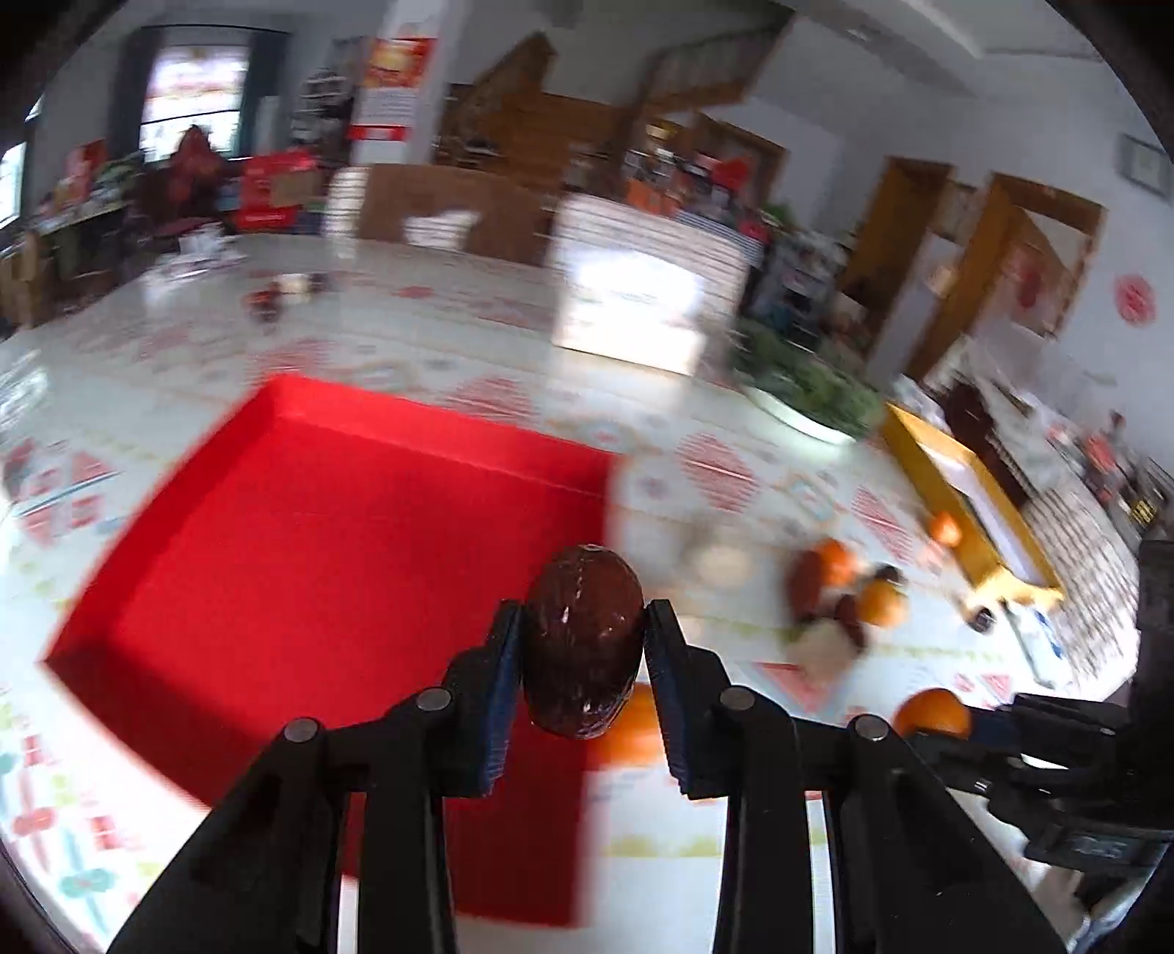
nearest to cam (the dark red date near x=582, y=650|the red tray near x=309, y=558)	The dark red date.
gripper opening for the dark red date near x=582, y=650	0.030 m.
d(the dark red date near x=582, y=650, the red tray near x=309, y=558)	0.167 m.
